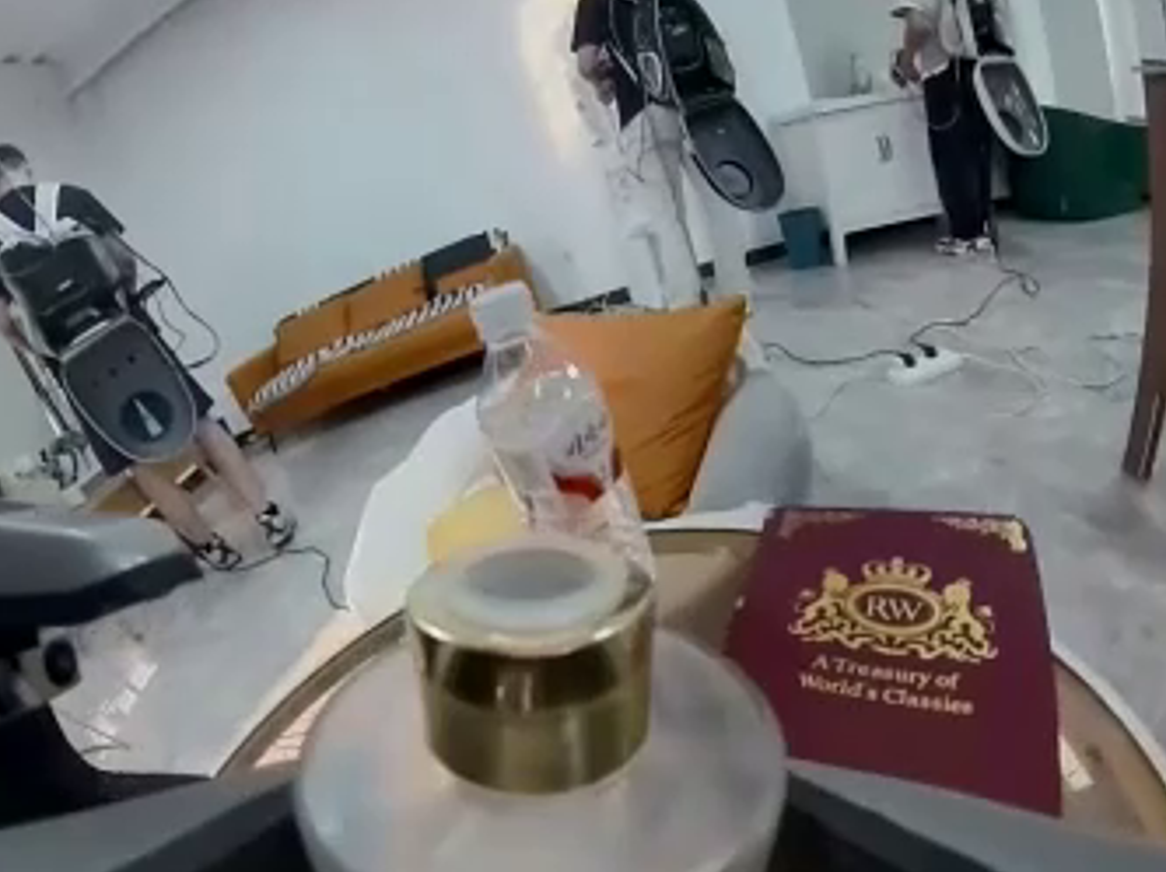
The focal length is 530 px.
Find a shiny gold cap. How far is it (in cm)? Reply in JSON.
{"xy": [537, 663], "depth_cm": 5.9}
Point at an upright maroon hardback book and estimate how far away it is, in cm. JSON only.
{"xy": [901, 642], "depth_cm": 22.2}
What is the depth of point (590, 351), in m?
1.01
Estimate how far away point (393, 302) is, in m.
2.91
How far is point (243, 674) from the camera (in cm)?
128.2
